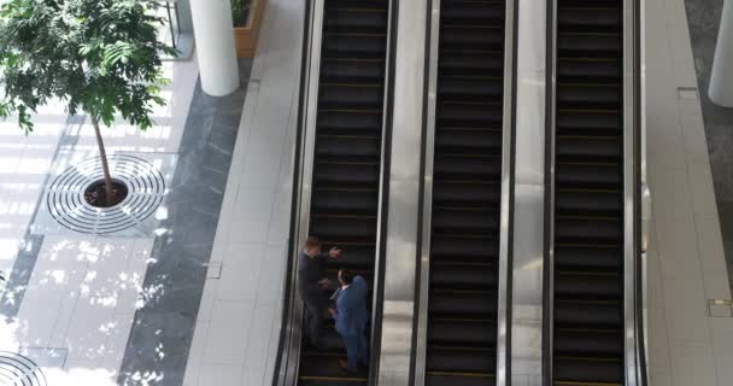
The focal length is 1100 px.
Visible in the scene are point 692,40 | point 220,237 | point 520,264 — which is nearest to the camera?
point 520,264

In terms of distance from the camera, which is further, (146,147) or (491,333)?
(146,147)

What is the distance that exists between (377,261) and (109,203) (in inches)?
196

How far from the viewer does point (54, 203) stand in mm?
15234

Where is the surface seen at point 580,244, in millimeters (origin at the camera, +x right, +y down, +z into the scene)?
(2468, 591, 12633)

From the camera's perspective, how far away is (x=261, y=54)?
17734mm

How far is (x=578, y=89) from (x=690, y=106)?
11.8 ft

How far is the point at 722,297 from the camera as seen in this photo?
44.3ft

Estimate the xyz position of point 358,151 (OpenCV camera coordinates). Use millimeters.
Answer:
(-96, -512, 13477)

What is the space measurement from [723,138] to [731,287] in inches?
116

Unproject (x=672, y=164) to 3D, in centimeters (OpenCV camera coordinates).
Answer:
(428, -40, 1533)

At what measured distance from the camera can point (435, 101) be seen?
12.9 metres

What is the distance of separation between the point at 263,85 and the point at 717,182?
6908 mm

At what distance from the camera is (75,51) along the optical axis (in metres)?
13.1

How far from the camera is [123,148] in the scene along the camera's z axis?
1614cm

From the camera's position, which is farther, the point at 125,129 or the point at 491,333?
the point at 125,129

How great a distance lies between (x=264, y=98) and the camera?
55.1ft

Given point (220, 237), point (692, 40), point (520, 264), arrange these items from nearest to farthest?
point (520, 264)
point (220, 237)
point (692, 40)

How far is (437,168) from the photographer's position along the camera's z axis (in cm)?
1309

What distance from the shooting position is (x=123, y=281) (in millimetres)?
14086

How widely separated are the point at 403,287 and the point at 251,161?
15.0 ft

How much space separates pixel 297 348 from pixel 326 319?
1.76ft
